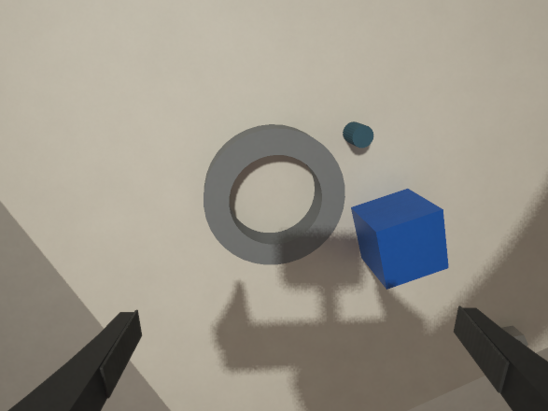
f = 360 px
Of the two, the cap at pixel (358,134) and the spot at (452,176), which is closest to the camera?
cap at pixel (358,134)
Can you tell if the spot at (499,145) is more than 21 centimeters away from the camera?
yes
How far is the cube at pixel (400,237) from where the picture was taken? I need it in centimetres.
29
Which is nearer to the camera, would you say: the spot at (535,343) or the spot at (122,266)?
spot at (122,266)
Checking: how far is the spot at (156,346) from my camera right now? I need it in centimetres.
35
Can you see whether the spot at (447,399) or the spot at (224,281) is farther from the camera?
spot at (447,399)
